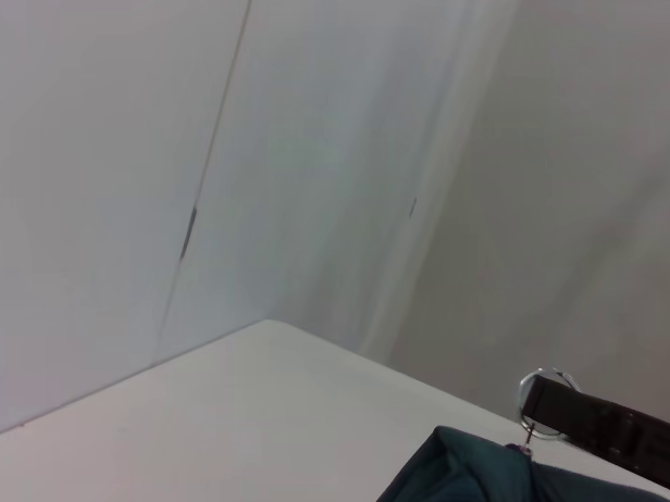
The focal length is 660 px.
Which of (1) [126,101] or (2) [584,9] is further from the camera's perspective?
(2) [584,9]

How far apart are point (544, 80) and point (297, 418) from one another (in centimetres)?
107.5

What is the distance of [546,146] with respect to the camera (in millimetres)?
1398

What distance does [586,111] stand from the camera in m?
1.36

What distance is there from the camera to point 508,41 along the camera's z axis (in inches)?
55.04

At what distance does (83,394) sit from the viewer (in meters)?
0.48

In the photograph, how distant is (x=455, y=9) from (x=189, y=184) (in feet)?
1.93

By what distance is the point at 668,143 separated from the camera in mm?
1322

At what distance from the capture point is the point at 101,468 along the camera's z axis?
41.0cm

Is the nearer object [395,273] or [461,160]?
[395,273]

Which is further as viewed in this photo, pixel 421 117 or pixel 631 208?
pixel 631 208

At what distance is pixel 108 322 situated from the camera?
0.47m

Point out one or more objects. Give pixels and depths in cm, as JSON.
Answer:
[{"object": "pale panelled wall", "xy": [318, 152], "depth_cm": 68.3}]

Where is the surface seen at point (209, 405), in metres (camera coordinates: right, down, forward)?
(-0.099, 0.122, 0.524)

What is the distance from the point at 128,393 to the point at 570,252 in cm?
111.9

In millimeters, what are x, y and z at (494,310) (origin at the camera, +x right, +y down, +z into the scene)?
(354, 132, 1479)

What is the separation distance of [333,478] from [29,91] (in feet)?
1.06

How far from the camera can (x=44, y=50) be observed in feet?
1.07
